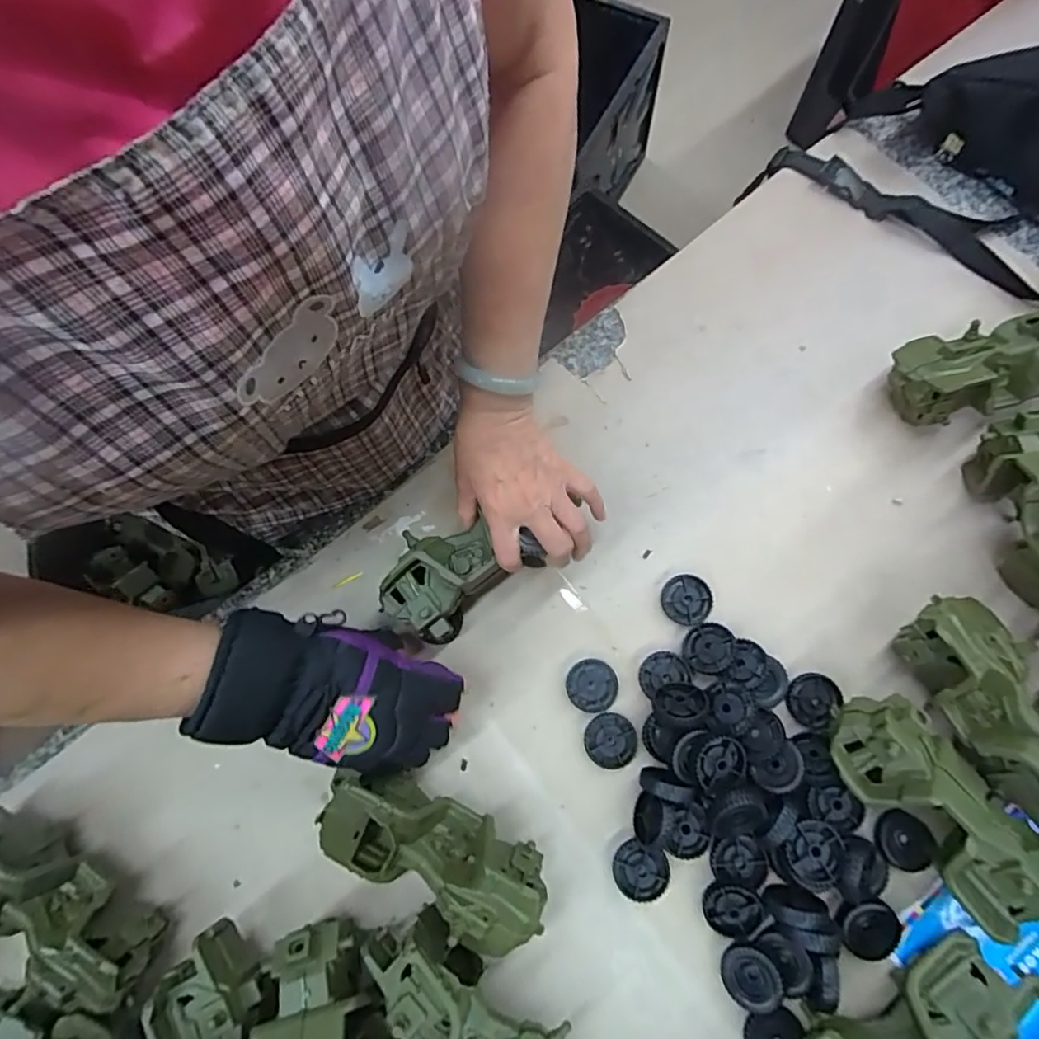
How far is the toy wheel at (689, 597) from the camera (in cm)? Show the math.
Edge pixels: (659, 599), (713, 599)
Physical size ≈ 4.8 cm
Size in pixels = 713 − 659 = 54 px
Focal length ≈ 580 px
Distance from the camera = focal length × physical size ÷ size in pixels = 580 × 4.8 ÷ 54 = 51.6 cm
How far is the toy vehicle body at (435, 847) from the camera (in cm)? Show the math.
Edge pixels: (332, 790), (542, 923)
Physical size ≈ 19.3 cm
Size in pixels = √((542 − 332)² + (923 − 790)²) = 249 px
Distance from the camera = focal length × physical size ÷ size in pixels = 580 × 19.3 ÷ 249 = 45.0 cm
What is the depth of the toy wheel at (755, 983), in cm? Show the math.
Edge pixels: (751, 946), (751, 1013)
Physical size ≈ 5.1 cm
Size in pixels = 1013 − 946 = 67 px
Distance from the camera = focal length × physical size ÷ size in pixels = 580 × 5.1 ÷ 67 = 44.1 cm
